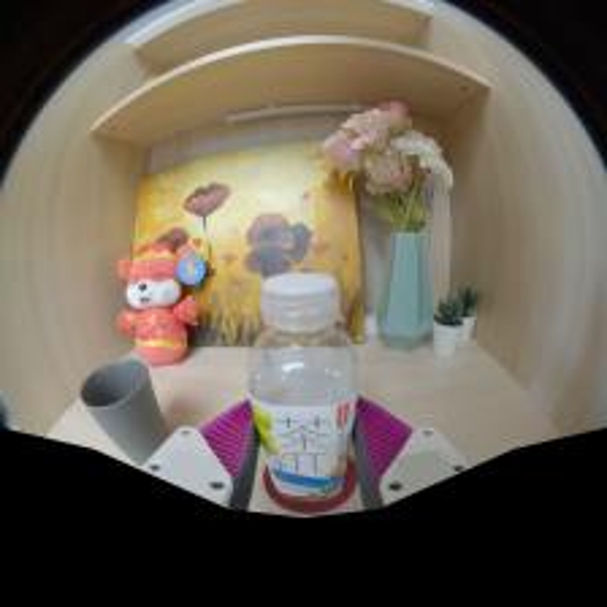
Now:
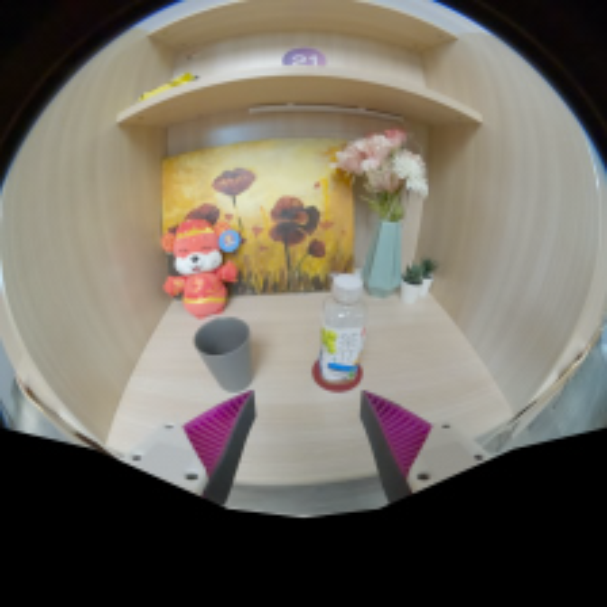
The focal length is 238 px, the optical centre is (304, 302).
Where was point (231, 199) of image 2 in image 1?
[202, 220]
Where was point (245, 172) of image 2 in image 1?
[219, 187]
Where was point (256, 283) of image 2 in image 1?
[227, 330]
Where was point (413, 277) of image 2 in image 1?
[448, 316]
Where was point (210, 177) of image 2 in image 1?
[182, 196]
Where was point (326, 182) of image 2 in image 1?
[318, 192]
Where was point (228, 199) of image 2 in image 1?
[199, 220]
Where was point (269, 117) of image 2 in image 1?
[252, 128]
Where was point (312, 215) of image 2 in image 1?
[301, 236]
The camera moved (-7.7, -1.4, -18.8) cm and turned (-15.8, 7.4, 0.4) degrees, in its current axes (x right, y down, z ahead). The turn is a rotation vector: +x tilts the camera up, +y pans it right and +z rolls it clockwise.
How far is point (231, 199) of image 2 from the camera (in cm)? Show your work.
Match in image 1: (202, 220)
Lens distortion: too large to triangulate
Estimated depth: about 51.9 cm
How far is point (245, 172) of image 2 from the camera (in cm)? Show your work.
Match in image 1: (219, 187)
Lens distortion: too large to triangulate
Estimated depth: about 49.8 cm
